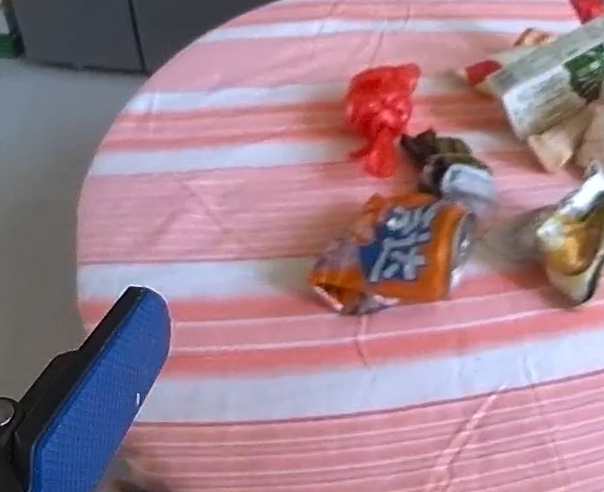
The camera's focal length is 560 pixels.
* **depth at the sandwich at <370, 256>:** Not in frame
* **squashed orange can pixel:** <395, 255>
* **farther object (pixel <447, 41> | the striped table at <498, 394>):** Pixel <447, 41>
